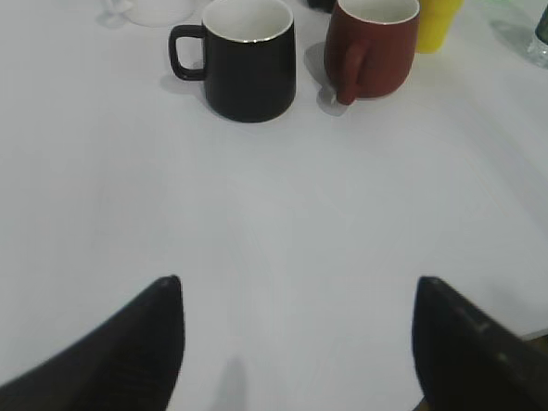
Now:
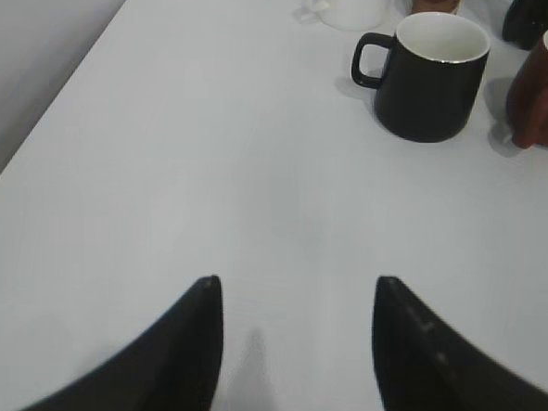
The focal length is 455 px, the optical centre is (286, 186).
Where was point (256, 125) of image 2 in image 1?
[86, 147]
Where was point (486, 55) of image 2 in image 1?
[292, 26]
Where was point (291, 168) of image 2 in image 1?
[137, 182]
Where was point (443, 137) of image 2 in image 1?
[278, 112]
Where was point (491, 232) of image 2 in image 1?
[340, 188]
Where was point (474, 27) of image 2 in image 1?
[274, 2]
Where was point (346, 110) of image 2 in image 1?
[179, 108]
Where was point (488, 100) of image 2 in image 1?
[309, 67]
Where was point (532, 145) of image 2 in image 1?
[354, 99]
